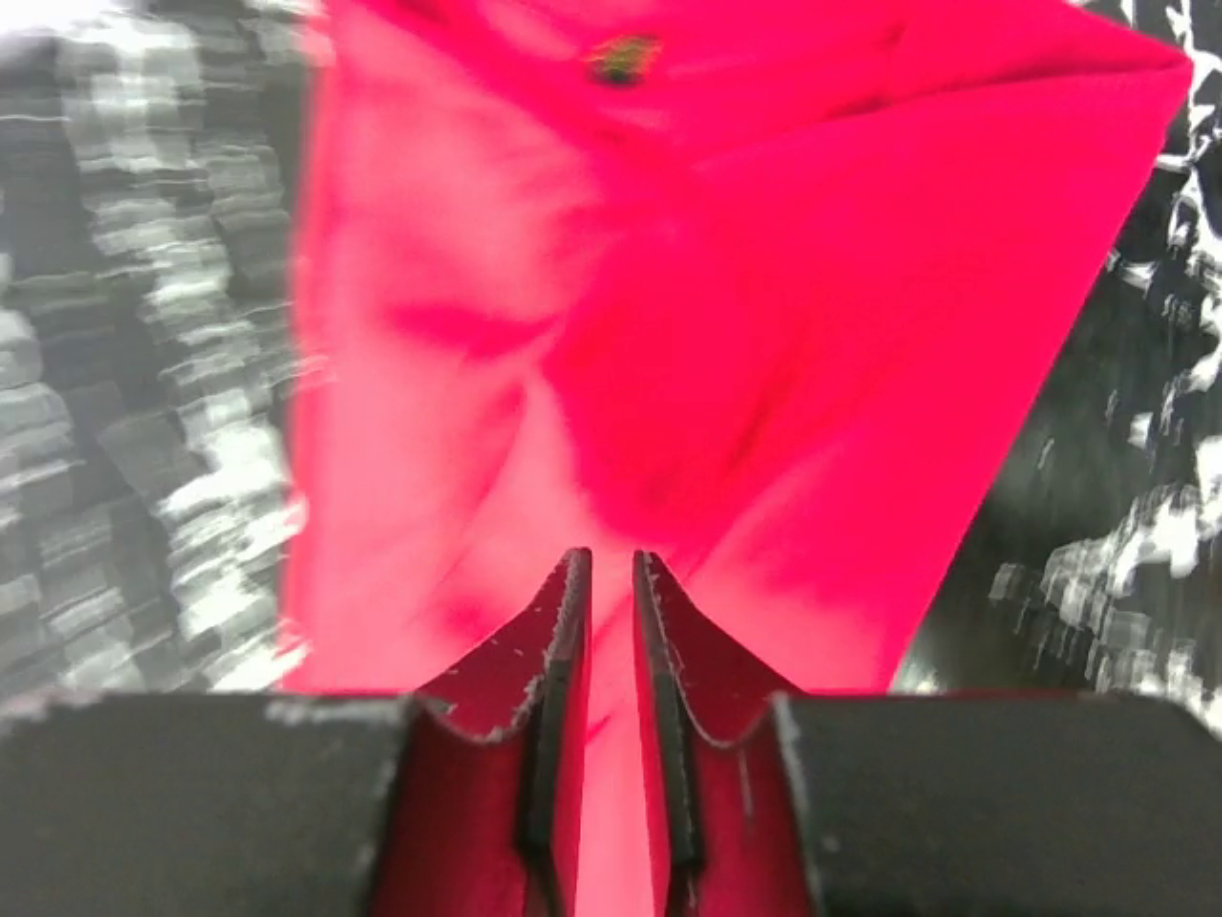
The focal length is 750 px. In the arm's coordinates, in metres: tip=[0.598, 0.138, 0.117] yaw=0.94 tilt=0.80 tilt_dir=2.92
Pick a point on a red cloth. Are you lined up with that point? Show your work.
Red cloth: pixel (728, 314)
Where the gripper would land if lowered straight down: (721, 488)
Gap right in the image ≈ 0.002 m
Gap up in the image ≈ 0.053 m
Image right, in the arm's axes = (cos(yaw), sin(yaw)) = (cos(0.94), sin(0.94)) = (0.590, 0.808)
Image up, in the arm's axes = (-sin(yaw), cos(yaw)) = (-0.808, 0.590)
Move = gap right × image right + gap up × image up = 0.002 × (0.590, 0.808) + 0.053 × (-0.808, 0.590) = (-0.042, 0.033) m
Target = tip + move = (0.598, 0.138) + (-0.042, 0.033) = (0.556, 0.171) m
Distance to move = √((-0.042)² + 0.033²) = 0.053 m
Lined up (within 0.02 m)? 0.053 ≥ 0.02, so no
